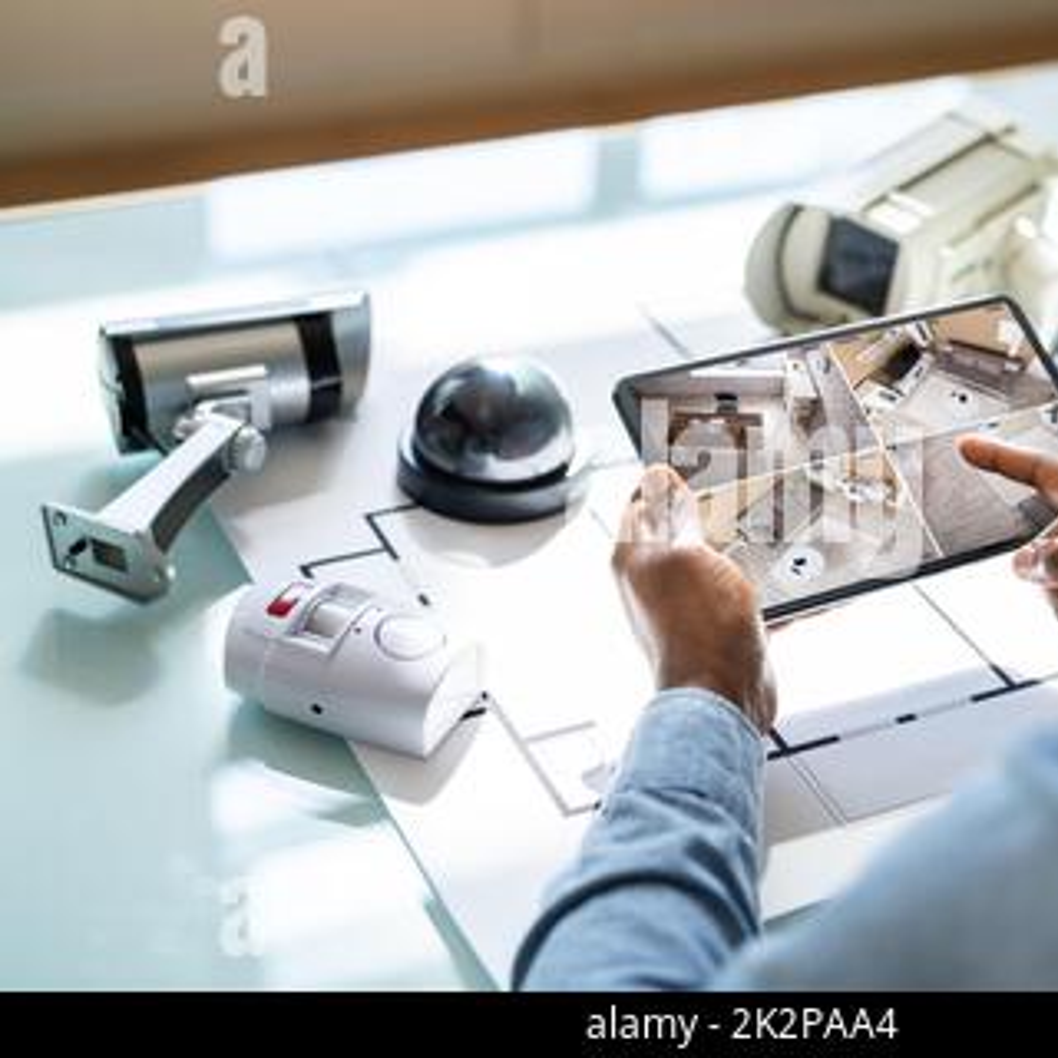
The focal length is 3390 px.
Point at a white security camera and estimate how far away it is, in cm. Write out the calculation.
Position in the image: (904, 226)
Opposite edges: (752, 302), (1053, 150)
Apparent size = √((1053 − 752)² + (302 − 150)²) = 337 px
Real size ≈ 19.8 cm
Distance = focal length × real size / apparent size = 3390 × 19.8 / 337 = 199.2 cm
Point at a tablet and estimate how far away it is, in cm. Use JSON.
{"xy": [861, 444], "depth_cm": 175.4}
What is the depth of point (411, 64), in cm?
226.5
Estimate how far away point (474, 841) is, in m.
1.617
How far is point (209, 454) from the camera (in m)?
1.777
